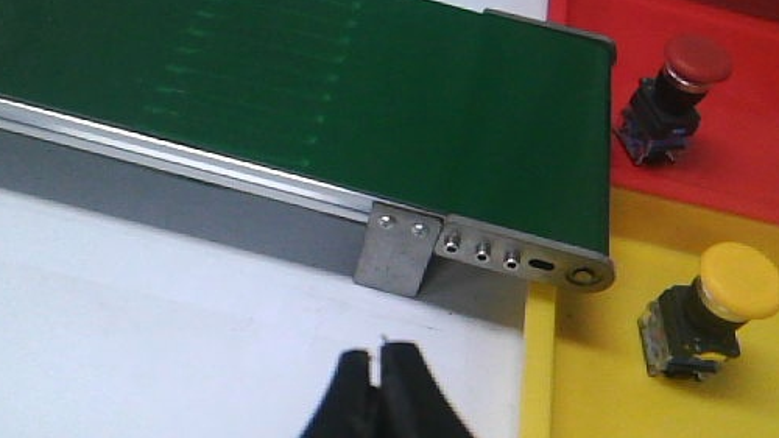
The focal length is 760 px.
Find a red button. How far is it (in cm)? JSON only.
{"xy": [694, 58], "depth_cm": 42.3}
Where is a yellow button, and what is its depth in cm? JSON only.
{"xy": [742, 281], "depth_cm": 33.6}
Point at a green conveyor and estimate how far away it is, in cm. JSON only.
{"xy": [81, 27], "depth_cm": 38.0}
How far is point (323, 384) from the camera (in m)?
0.363
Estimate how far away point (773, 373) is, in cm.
39.7
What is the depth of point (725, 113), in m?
0.513
